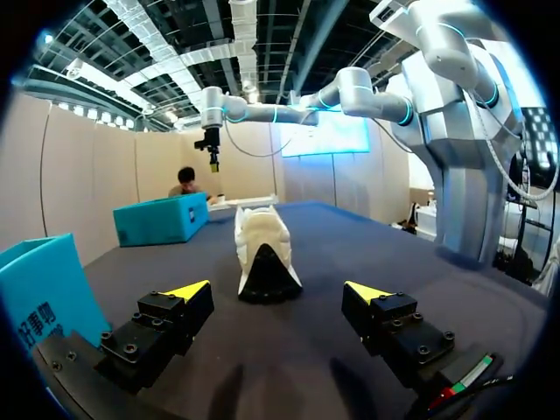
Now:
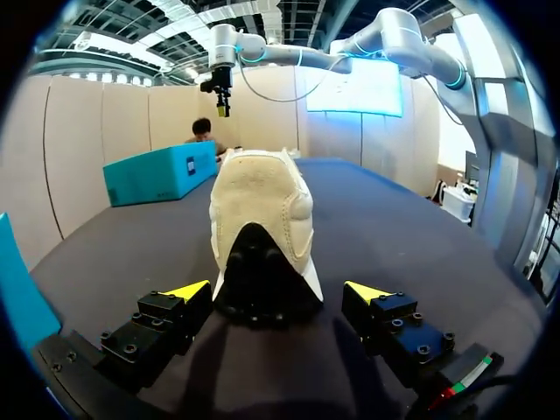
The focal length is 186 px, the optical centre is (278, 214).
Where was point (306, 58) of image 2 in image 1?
[280, 115]
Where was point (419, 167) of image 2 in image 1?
[391, 195]
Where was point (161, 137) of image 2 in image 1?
[148, 184]
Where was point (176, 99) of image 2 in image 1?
[160, 146]
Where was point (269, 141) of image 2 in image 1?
[248, 188]
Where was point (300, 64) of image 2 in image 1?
[275, 121]
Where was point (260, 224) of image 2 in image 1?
[268, 243]
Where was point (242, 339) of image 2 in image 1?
[260, 308]
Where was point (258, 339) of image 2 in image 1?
[268, 306]
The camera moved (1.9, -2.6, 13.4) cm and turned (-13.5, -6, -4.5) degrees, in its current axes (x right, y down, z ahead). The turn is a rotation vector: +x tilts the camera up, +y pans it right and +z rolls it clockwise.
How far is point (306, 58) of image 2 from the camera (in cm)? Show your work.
Same point in image 1: (280, 115)
Lens distortion: too large to triangulate
Estimated depth ≈ 54.8 cm
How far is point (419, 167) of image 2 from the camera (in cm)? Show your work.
Same point in image 1: (391, 195)
Lens distortion: too large to triangulate
Estimated depth ≈ 195.8 cm
